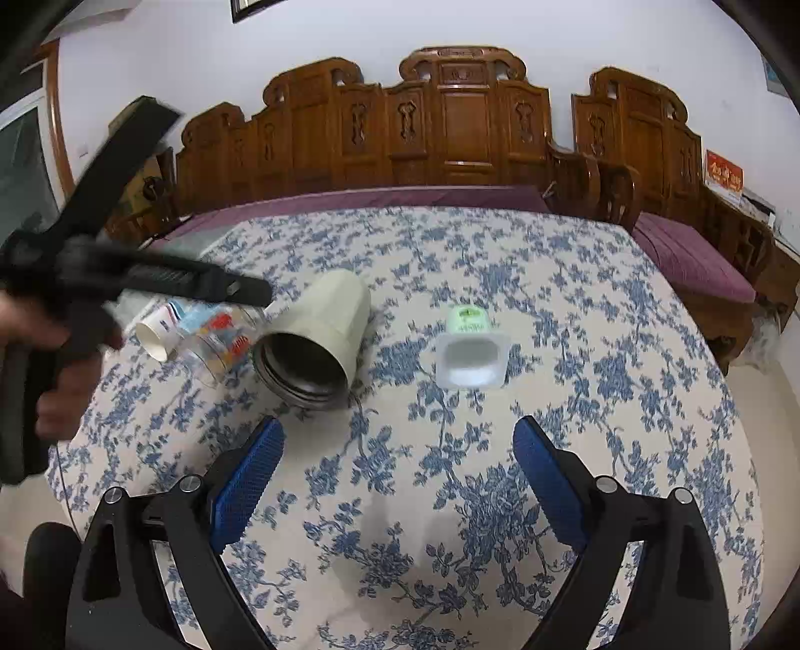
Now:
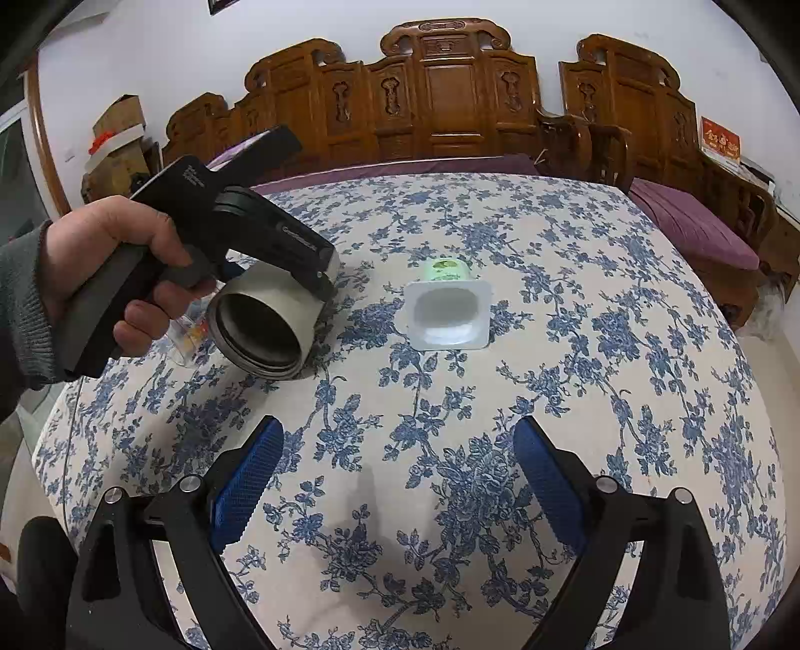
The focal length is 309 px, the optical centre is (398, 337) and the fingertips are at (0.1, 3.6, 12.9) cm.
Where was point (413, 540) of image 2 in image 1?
[440, 552]
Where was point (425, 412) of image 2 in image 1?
[449, 444]
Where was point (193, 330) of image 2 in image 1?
[224, 354]
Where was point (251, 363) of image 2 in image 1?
[291, 394]
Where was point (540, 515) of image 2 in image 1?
[545, 531]
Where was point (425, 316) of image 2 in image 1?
[451, 360]
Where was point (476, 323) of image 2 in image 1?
[495, 368]
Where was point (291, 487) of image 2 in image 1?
[330, 507]
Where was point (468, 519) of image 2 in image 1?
[485, 534]
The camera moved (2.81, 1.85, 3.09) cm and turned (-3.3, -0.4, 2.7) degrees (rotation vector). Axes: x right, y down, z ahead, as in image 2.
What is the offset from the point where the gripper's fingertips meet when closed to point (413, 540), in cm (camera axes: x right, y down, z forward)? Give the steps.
Match in image 1: (440, 552)
Lens distortion: too large to triangulate
Estimated depth ≈ 15.2 cm
Right of the camera ≈ 0.9 cm
Down from the camera ≈ 11.9 cm
Offset = (right, down, depth) - fingertips = (0.9, 11.9, 15.2) - (0.1, 3.6, 12.9) = (0.8, 8.3, 2.3) cm
Between the fingers? no
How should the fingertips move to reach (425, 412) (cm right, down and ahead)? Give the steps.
Match in image 1: (449, 444)
Lens distortion: too large to triangulate
Estimated depth ≈ 21.3 cm
Right of the camera = (x - centre x) · depth / focal length = (425 - 398) · 21.3 / 309 = 1.9 cm
Down from the camera = (y - centre y) · depth / focal length = (412 - 337) · 21.3 / 309 = 5.2 cm
Offset = (right, down, depth) - fingertips = (1.9, 5.2, 21.3) - (0.1, 3.6, 12.9) = (1.8, 1.6, 8.4) cm
Between the fingers? no
